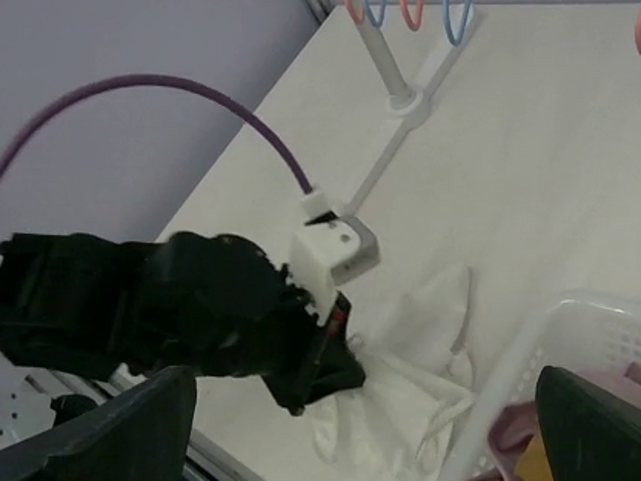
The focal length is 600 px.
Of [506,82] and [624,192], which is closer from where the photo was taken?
[624,192]

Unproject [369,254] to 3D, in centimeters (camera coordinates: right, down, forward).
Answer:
(3.5, 1.0, 42.6)

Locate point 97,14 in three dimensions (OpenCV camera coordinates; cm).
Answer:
(-29.7, -30.1, 86.2)

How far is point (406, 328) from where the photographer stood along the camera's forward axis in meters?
0.617

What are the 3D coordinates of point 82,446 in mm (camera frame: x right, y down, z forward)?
(-36, 31, 92)

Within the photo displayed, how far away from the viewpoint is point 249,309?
0.363 meters

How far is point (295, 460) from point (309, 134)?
19.03 inches

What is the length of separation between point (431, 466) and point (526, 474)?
15.9 centimetres

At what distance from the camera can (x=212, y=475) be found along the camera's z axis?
635mm

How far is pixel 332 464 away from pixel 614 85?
1.698 feet

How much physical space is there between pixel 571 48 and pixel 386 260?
1.156 ft

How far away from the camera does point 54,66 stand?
2.755ft

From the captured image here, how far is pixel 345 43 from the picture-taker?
3.265ft

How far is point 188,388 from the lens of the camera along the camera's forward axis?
0.143 meters

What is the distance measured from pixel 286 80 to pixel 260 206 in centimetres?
26.6

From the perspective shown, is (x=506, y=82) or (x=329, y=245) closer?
(x=329, y=245)

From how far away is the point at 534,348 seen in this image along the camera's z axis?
435 millimetres

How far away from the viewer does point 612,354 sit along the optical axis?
0.432 meters

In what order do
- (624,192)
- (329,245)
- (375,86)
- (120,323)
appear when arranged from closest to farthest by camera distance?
(120,323)
(329,245)
(624,192)
(375,86)

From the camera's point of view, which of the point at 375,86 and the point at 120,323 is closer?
the point at 120,323

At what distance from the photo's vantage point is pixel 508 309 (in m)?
0.573

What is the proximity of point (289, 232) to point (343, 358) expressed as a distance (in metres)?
0.337

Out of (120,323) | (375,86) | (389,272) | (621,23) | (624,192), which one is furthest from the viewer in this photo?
(375,86)
